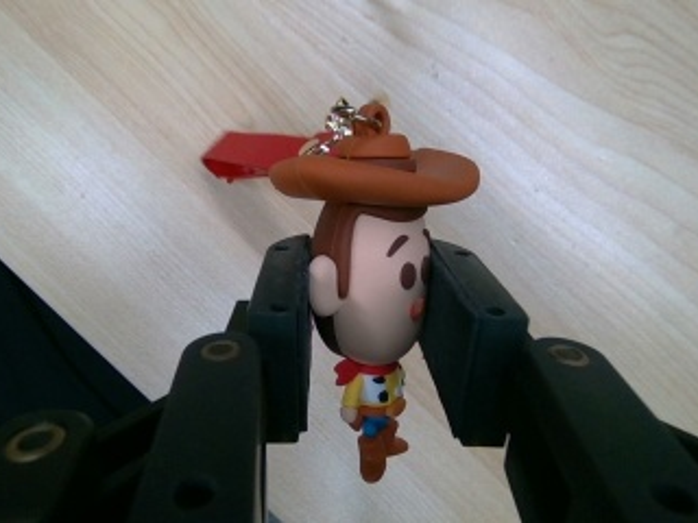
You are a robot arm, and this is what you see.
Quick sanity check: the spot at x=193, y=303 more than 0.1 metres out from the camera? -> Yes
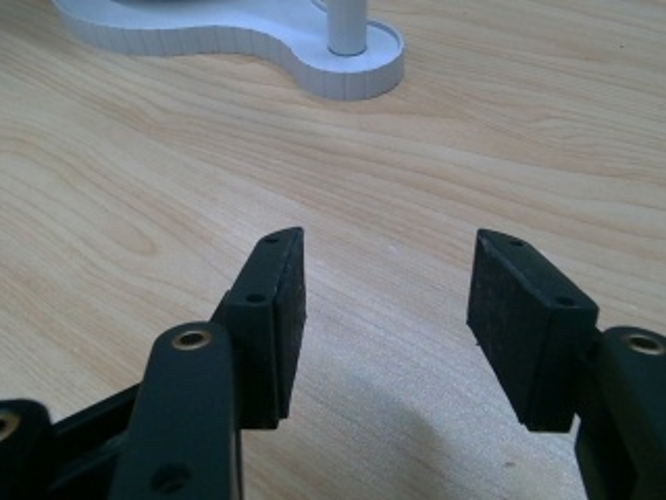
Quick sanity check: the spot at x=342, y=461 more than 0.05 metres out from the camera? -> Yes
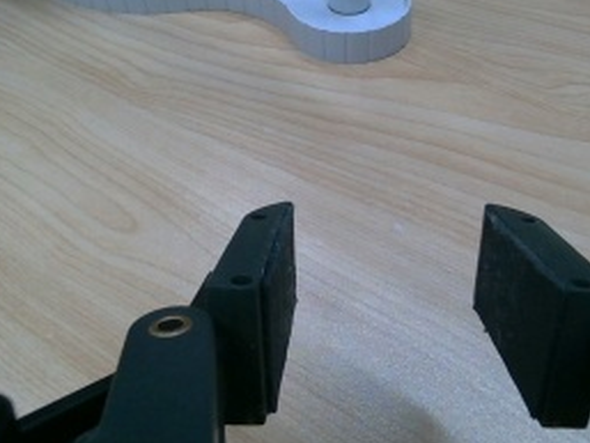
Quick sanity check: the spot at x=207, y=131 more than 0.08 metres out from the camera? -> Yes
